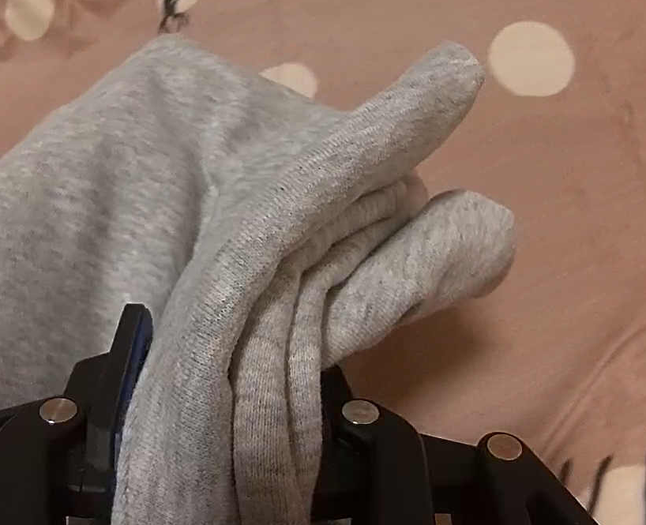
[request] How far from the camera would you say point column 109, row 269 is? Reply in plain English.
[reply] From the viewpoint of this photo, point column 109, row 269 is 0.142 m away.
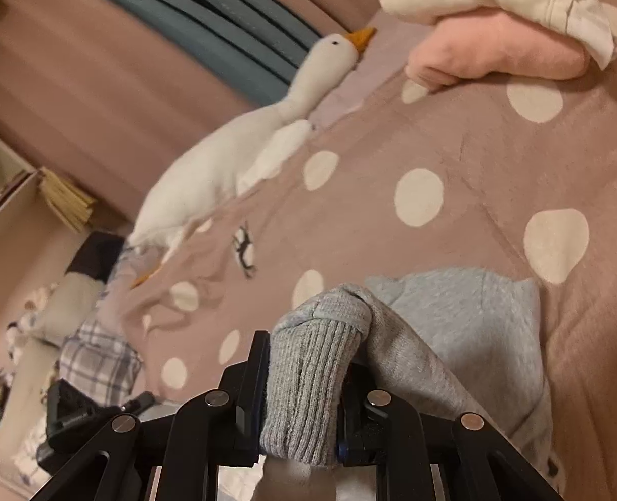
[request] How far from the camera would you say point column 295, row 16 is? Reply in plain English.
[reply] From the viewpoint of this photo, point column 295, row 16 is 0.860 m away.
